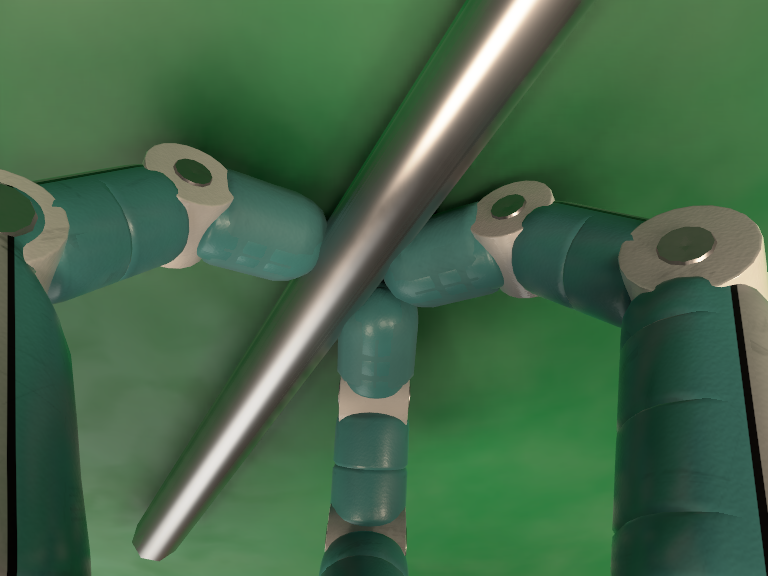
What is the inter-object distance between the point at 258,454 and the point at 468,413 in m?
0.067

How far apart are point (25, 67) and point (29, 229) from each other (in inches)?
1.81

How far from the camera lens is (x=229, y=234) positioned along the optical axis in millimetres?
101

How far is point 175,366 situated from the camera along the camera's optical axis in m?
0.151

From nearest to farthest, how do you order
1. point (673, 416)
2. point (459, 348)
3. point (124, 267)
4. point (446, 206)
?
point (673, 416), point (124, 267), point (446, 206), point (459, 348)

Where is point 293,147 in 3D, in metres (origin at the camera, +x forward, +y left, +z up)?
(0.109, 0.017, 0.027)

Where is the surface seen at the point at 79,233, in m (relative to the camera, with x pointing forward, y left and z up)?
(0.077, 0.042, 0.007)

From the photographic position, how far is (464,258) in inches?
4.16

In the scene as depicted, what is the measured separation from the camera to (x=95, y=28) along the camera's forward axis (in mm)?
95

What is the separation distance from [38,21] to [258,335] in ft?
0.241

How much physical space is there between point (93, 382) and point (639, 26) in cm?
15.3

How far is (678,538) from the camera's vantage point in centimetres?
5.2

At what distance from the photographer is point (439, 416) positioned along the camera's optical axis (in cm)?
16.6

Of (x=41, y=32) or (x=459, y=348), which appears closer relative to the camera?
(x=41, y=32)

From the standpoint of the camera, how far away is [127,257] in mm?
85

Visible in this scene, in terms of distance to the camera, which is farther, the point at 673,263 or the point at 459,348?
the point at 459,348

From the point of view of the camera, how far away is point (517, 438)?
0.174 metres

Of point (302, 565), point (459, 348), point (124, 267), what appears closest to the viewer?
point (124, 267)

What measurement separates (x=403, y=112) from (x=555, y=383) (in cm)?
9.4

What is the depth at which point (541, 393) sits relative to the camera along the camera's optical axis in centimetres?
15.9

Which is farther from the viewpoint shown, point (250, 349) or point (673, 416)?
point (250, 349)

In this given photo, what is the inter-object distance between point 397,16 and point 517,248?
0.144 feet

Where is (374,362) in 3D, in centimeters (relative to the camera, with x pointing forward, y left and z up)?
(12.4, 0.2, -1.6)
